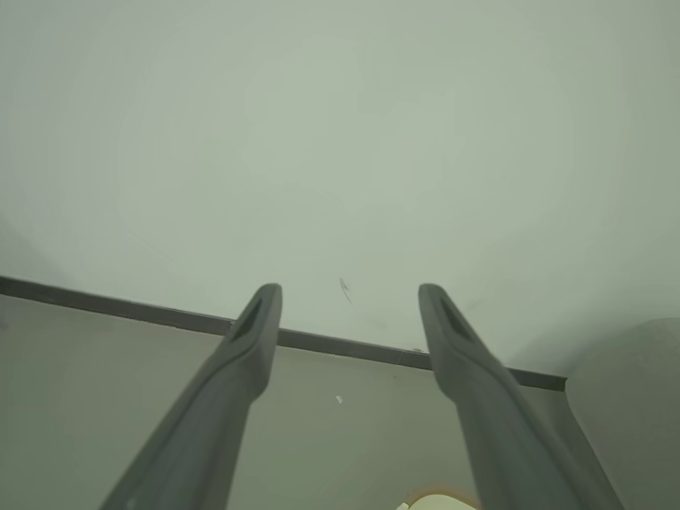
Q1. Camera-to-pixel (x=498, y=129) range in centimetres?
A1. 47.4 cm

Q2. Camera-to-pixel (x=241, y=128) range in centimetres?
A2. 50.3 cm

Q3. Camera-to-pixel (x=323, y=403) range in centimetres?
A3. 63.1 cm

Q4. Camera-to-pixel (x=27, y=492) range in centimetres?
A4. 43.4 cm

Q5. Camera-to-pixel (x=57, y=251) range in centimetres?
A5. 65.5 cm

Q6. Camera-to-pixel (x=258, y=447) range in centimetres?
A6. 54.7 cm

Q7. At what distance from the camera does pixel (x=656, y=161) appear in centimetres?
A7. 47.6 cm

Q8. What's the as-the-crow-flies distance from pixel (x=498, y=129) to pixel (x=57, y=251) in centimetres?
A8. 79.2 cm

